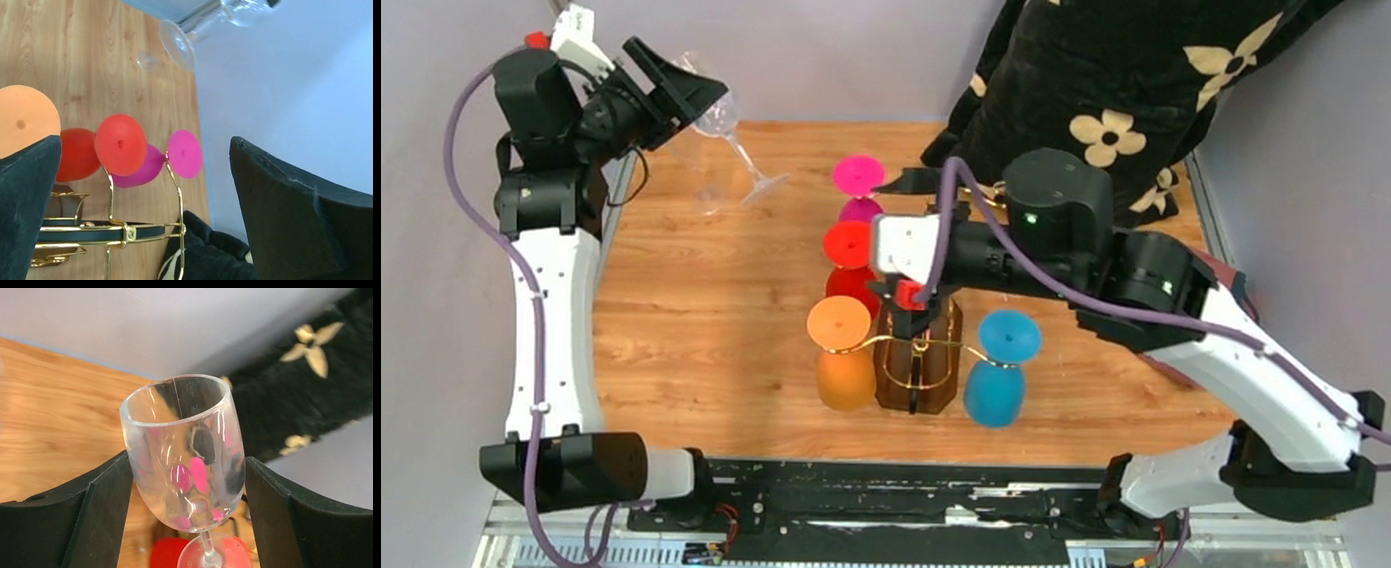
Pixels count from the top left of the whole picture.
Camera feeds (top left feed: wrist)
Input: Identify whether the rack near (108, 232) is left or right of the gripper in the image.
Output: left
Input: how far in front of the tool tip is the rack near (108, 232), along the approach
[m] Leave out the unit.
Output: 0.005
